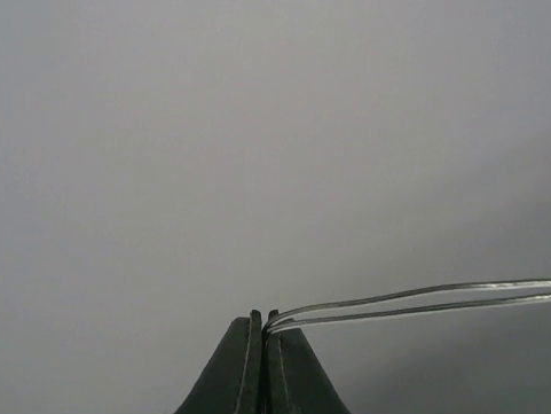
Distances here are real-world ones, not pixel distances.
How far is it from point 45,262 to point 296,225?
0.25 metres

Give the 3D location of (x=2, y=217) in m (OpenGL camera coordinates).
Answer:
(-0.262, -0.010, -0.422)

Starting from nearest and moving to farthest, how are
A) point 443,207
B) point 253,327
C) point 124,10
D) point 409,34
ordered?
point 253,327
point 124,10
point 409,34
point 443,207

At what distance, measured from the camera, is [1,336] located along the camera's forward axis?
44.0 centimetres

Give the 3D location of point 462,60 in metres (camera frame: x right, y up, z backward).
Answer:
(0.190, 0.150, -0.454)

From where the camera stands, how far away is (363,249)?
0.48 metres

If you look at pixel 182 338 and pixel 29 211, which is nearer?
pixel 29 211

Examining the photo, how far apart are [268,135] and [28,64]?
23.5 centimetres

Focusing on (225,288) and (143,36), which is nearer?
(143,36)

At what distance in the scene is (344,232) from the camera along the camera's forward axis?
0.47 meters

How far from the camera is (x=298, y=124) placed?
443 millimetres

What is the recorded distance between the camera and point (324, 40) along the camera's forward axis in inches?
17.00

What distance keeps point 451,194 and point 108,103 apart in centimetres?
36.1

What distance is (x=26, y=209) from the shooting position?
0.42 metres

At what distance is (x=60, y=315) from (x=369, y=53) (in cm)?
40.3

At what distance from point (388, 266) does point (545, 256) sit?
0.18m

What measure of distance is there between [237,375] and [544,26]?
0.53 m

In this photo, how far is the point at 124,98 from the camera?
1.373 feet

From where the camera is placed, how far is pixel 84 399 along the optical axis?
461mm

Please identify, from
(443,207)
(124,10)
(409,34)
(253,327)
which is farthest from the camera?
(443,207)

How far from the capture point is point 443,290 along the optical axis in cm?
49.5

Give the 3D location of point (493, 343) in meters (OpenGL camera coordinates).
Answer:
(0.243, -0.152, -0.512)
